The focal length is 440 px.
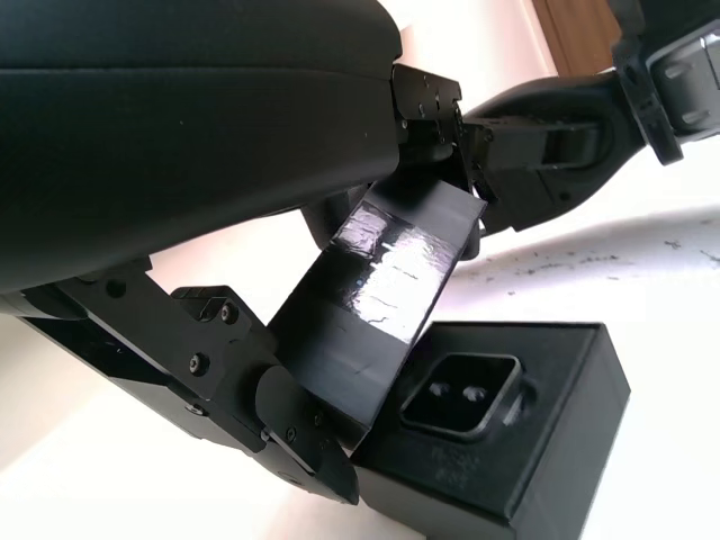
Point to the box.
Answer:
[506,428]

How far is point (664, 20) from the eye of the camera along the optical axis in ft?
0.75

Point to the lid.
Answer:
[383, 281]
